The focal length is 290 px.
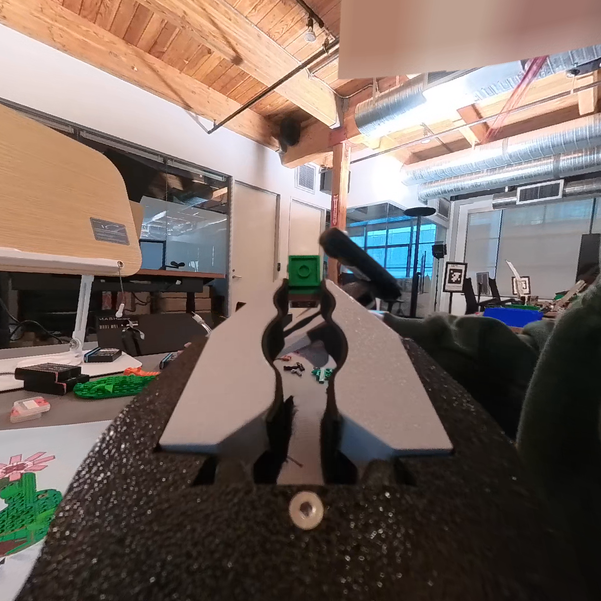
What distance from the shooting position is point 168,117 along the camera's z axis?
149.56 inches

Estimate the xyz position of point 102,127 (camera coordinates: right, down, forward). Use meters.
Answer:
(-2.214, -1.935, 3.336)

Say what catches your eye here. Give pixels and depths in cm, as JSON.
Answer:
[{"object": "wooden stand", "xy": [35, 198], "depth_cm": 42.2}, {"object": "dark green sleeve", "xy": [572, 413], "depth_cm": 17.5}]

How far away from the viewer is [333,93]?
3955 millimetres

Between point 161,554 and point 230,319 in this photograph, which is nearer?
point 161,554

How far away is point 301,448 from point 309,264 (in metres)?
0.188

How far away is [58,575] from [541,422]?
0.250m

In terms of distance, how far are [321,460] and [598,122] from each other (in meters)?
5.389

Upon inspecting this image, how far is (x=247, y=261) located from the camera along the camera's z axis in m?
4.841

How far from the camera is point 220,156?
4.334 meters

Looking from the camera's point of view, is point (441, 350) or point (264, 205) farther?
point (264, 205)

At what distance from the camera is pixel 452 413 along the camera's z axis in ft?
0.227

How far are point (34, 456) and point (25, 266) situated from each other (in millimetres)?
279

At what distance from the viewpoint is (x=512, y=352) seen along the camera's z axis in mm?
301

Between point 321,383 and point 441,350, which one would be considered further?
point 321,383

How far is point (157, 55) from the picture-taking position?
11.529 ft

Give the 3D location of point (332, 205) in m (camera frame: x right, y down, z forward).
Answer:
(0.495, -1.401, 4.336)

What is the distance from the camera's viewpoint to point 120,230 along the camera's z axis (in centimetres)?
55.3
